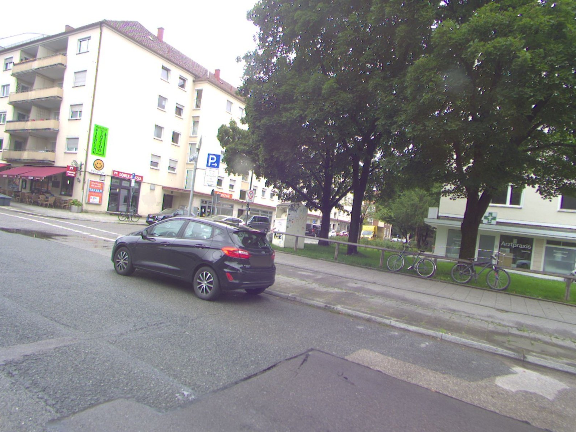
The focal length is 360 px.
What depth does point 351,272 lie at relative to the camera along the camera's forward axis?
11821 millimetres

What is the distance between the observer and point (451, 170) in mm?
12047

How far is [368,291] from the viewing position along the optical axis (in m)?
9.11

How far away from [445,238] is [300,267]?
17978mm

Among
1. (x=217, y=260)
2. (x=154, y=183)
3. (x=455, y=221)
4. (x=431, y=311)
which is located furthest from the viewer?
(x=154, y=183)

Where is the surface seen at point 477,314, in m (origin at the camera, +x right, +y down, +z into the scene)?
(4.27, 2.13, 7.82)

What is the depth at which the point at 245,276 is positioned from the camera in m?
6.56

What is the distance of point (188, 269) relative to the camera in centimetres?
677

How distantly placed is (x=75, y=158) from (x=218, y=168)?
25.3 meters

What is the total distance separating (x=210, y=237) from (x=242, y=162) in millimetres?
12807

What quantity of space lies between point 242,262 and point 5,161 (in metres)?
41.2

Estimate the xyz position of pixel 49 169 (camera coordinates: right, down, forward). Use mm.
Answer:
(-20295, -3788, 30843)

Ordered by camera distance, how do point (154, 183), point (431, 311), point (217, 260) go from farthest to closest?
point (154, 183) → point (431, 311) → point (217, 260)

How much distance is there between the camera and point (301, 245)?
1718cm

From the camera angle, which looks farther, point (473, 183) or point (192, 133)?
point (192, 133)

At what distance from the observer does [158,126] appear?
34.5 metres

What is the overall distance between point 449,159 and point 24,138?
42161 mm

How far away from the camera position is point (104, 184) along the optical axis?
30.4 meters

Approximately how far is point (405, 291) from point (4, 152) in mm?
41665

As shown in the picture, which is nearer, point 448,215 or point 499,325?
point 499,325

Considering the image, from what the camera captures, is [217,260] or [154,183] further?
[154,183]

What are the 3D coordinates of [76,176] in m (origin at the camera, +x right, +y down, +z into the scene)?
(-17.39, -3.12, 29.82)

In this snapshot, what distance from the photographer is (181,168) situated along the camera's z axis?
37.2m
